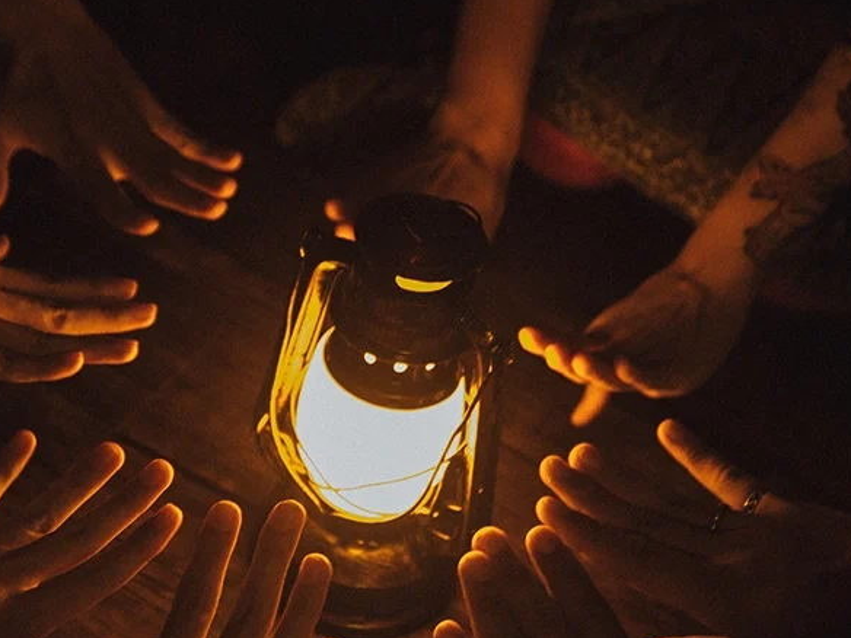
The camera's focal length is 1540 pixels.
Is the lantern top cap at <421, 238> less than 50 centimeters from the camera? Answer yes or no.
no
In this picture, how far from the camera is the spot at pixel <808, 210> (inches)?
41.1 inches
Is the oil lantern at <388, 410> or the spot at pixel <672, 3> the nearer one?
the oil lantern at <388, 410>
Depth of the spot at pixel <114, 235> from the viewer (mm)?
1013 millimeters
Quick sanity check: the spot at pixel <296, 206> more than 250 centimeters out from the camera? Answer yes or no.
no
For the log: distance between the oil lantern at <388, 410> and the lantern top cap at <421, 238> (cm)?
9.0 centimeters
